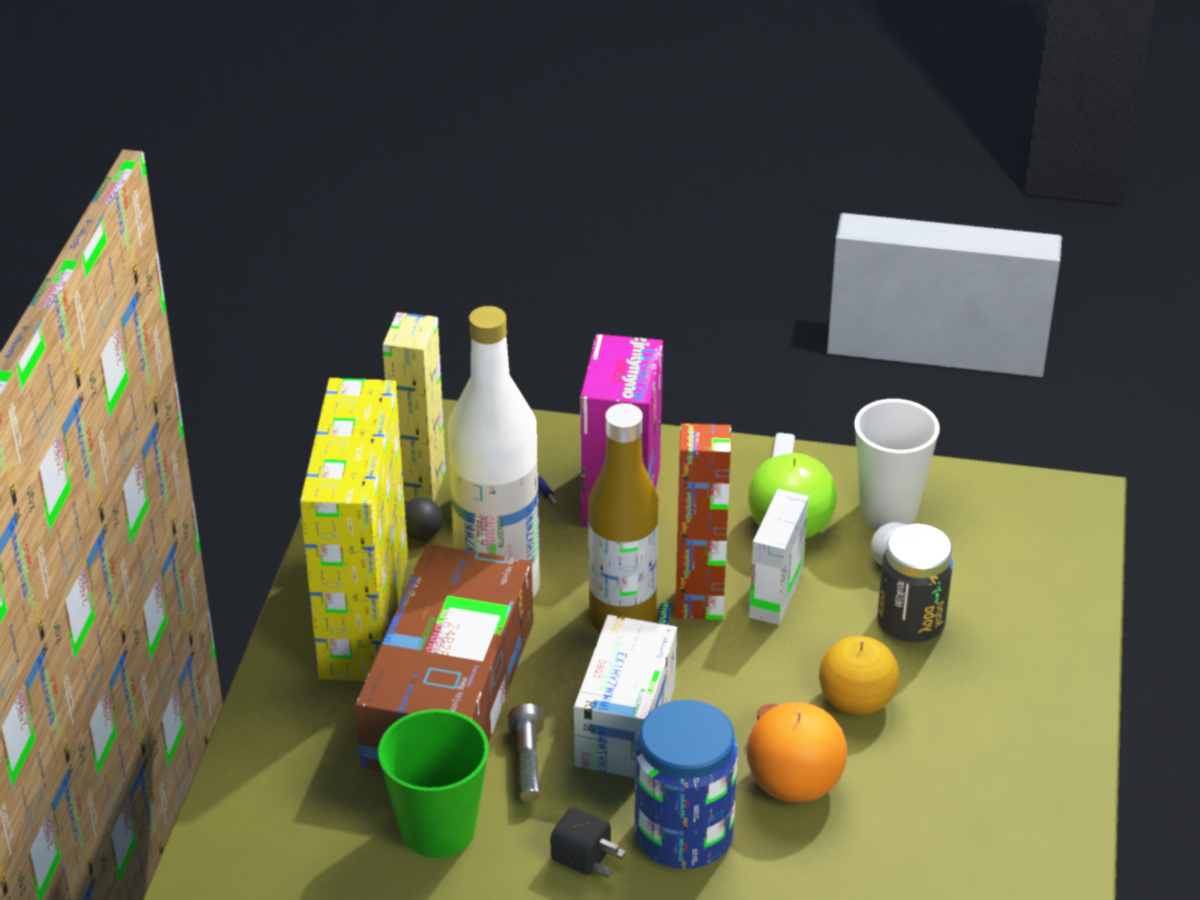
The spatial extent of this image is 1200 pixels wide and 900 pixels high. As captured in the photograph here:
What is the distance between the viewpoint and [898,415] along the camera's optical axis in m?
2.255

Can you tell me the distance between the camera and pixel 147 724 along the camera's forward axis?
252.1 cm

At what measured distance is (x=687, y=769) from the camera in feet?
6.175

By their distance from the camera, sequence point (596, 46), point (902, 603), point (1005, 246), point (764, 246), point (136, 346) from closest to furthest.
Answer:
point (902, 603) < point (136, 346) < point (1005, 246) < point (764, 246) < point (596, 46)

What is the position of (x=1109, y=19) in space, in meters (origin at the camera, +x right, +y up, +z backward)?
(0.788, 0.665, -3.779)

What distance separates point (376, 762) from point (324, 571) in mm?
165

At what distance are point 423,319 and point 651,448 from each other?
0.781ft

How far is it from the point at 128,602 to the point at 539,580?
0.459 m

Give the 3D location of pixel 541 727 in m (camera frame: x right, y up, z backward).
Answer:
(-0.049, -0.234, -2.063)

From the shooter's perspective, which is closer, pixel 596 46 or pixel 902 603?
pixel 902 603

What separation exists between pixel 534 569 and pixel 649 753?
33.1 centimetres

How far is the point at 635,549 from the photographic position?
82.43 inches

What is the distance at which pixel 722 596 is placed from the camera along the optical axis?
215.9cm

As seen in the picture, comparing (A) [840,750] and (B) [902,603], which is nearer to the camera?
(A) [840,750]

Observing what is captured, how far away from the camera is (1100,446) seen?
3.525 meters

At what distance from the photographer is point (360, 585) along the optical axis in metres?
2.046

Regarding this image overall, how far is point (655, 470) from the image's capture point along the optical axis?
2290mm
